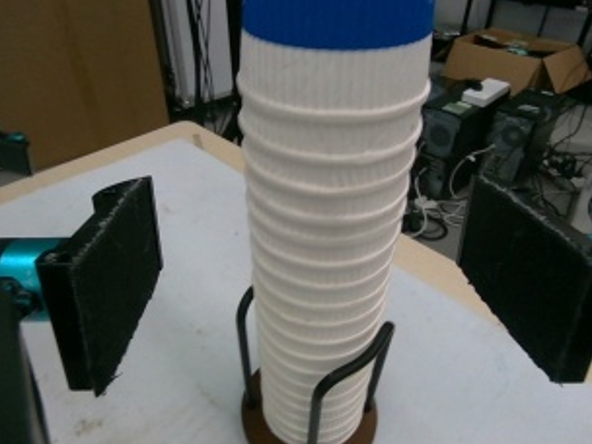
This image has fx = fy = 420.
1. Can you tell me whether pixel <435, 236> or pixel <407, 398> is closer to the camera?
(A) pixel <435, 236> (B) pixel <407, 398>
B
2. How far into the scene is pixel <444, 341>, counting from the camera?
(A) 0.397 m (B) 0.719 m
A
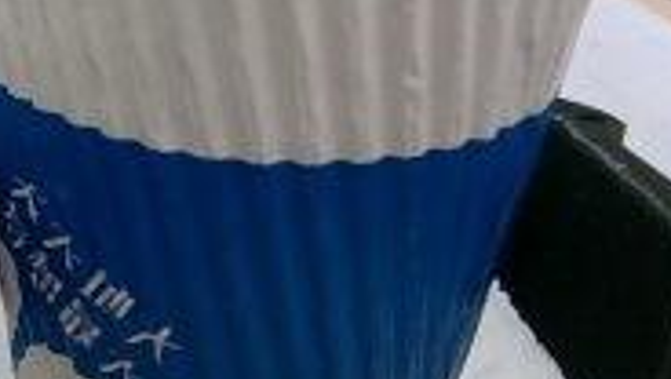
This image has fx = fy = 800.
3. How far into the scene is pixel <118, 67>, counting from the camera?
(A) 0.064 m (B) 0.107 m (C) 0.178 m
A
